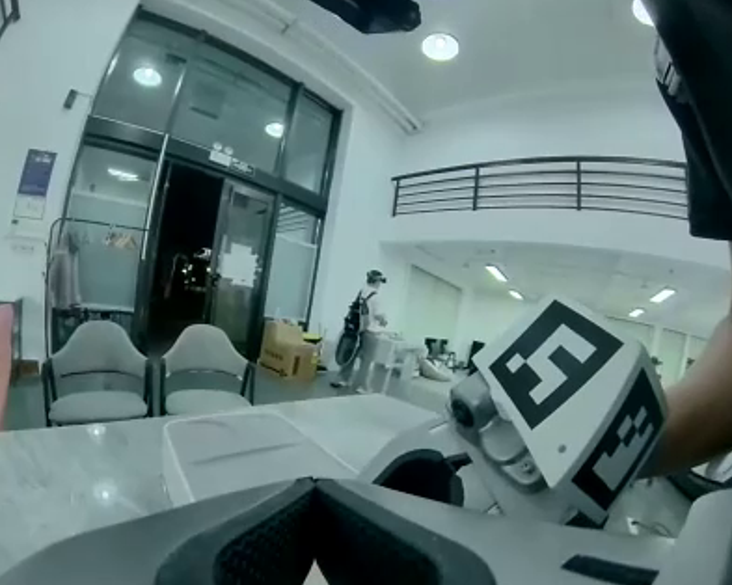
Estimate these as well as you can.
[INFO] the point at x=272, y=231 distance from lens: 410 centimeters.
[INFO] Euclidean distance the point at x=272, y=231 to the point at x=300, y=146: 163 centimeters.
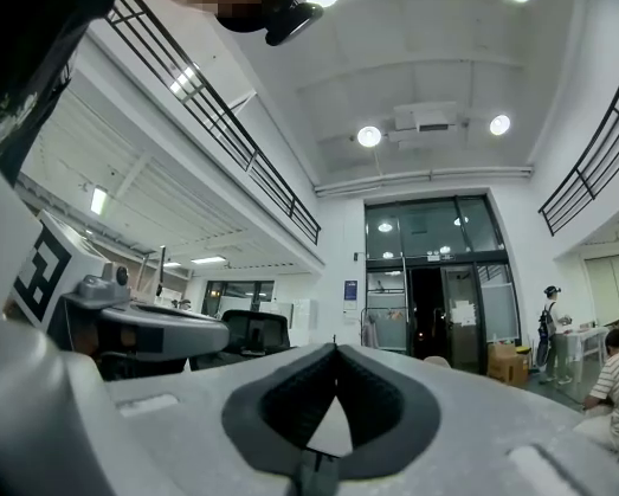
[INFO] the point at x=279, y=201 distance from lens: 366 centimeters.
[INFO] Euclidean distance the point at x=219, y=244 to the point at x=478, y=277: 585 centimeters.
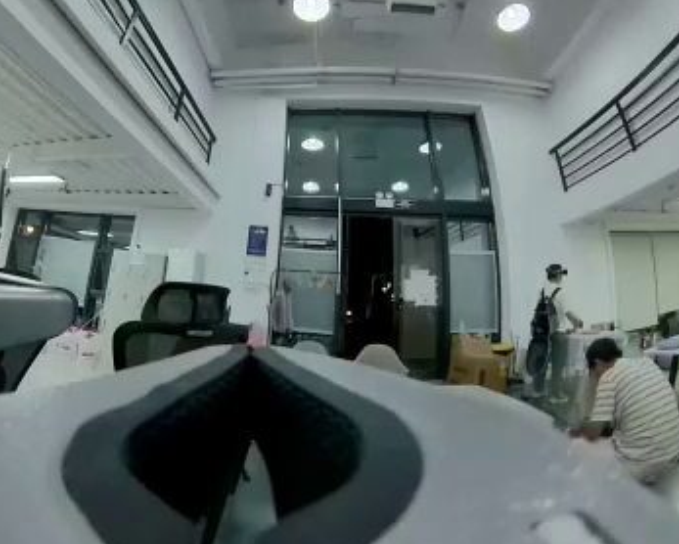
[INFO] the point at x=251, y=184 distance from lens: 447 centimeters.
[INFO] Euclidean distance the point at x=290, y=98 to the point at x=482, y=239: 422 centimeters.
